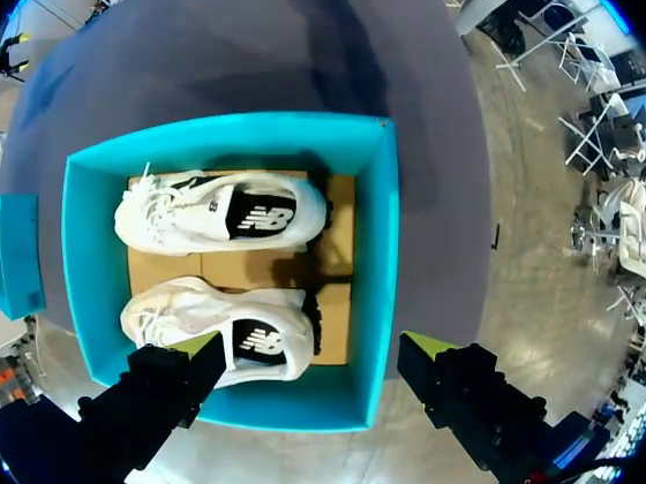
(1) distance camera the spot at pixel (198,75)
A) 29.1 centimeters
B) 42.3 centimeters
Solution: A)
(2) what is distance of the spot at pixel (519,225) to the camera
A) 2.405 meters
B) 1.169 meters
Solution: B)
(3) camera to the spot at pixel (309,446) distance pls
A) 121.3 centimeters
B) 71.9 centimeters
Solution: A)
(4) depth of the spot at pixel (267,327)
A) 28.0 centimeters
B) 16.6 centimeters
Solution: A)
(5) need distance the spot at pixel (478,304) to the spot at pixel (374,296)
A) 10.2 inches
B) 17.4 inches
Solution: A)
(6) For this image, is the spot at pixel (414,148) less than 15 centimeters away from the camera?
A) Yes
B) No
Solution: B)
